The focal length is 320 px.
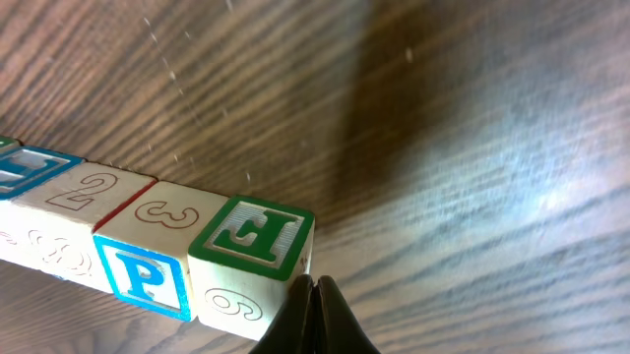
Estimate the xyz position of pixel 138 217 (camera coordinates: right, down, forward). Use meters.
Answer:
(-0.053, 0.013, 0.098)

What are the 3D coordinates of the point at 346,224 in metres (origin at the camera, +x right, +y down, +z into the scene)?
(0.011, 0.016, 0.103)

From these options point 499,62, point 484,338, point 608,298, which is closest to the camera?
point 499,62

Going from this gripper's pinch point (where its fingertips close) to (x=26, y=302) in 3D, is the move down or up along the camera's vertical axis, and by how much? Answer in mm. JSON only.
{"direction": "down", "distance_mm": 45}

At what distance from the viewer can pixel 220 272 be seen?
0.087 meters

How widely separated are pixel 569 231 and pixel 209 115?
0.346 ft

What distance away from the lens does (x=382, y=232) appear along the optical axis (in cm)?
10.1

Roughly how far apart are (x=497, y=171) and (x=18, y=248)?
15.2 cm

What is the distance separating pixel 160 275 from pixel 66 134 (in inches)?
2.70

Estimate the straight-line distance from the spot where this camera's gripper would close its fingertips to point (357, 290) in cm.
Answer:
2.8

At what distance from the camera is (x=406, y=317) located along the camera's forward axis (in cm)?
11.7

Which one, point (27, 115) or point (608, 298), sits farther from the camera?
point (27, 115)

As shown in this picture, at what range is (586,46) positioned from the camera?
0.211 feet

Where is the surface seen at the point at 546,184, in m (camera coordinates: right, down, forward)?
(0.059, 0.002, 0.080)

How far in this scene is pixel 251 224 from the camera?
0.098m

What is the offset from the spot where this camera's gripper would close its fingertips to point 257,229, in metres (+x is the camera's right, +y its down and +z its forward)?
(-0.016, -0.018, 0.002)

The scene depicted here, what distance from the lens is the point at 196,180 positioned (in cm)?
11.1

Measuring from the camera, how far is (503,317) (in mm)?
105

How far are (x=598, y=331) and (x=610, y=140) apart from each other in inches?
2.56

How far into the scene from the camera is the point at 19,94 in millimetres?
113

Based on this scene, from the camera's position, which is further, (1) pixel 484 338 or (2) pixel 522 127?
(1) pixel 484 338

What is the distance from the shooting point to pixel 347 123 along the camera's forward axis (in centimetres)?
8.6

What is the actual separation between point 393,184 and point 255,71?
4.9 cm

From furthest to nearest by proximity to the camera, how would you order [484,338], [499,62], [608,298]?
[484,338], [608,298], [499,62]

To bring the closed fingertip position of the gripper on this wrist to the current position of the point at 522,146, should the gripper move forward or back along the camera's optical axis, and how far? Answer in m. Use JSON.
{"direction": "back", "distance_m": 0.018}

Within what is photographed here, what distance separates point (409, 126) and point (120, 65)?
0.283 feet

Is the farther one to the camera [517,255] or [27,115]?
[27,115]
